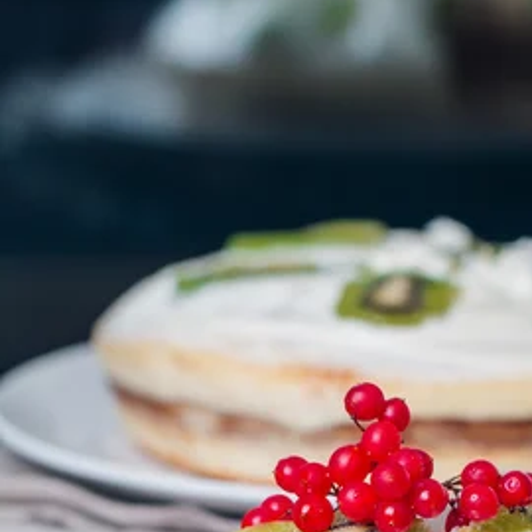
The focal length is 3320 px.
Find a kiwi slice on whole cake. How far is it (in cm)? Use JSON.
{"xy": [314, 235], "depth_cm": 127.4}
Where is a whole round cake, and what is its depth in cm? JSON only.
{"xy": [328, 337], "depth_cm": 115.1}
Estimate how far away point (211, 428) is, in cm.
116.9
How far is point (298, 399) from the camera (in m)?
1.14
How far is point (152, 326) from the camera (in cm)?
119.1
